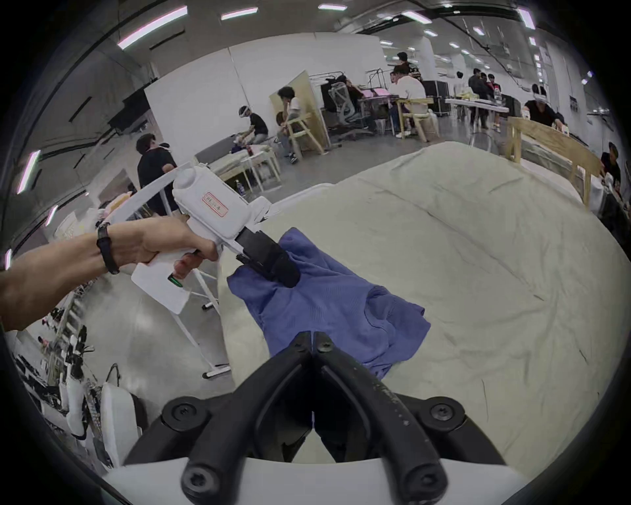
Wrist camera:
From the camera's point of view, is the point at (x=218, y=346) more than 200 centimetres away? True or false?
false

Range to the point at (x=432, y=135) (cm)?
about 235 centimetres

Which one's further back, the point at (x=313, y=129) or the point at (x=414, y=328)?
the point at (x=313, y=129)

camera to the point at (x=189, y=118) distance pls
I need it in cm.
about 270 centimetres

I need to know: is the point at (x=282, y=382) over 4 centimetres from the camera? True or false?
true

